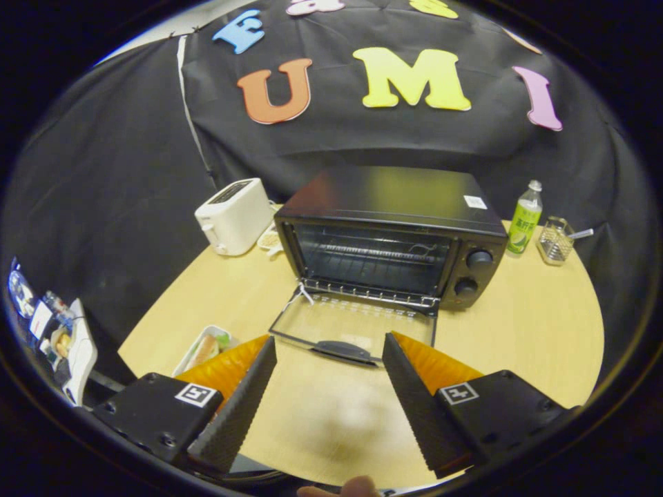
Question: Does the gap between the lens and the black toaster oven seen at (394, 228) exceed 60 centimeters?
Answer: Nope

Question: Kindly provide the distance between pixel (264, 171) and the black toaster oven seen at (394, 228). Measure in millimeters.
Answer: About 678 millimeters

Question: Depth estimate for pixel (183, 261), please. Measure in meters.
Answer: About 0.935 meters

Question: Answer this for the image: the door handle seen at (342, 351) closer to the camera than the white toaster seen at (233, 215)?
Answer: Yep

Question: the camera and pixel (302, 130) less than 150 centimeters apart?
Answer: Yep

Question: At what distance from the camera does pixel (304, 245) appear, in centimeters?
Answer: About 37.9 centimeters

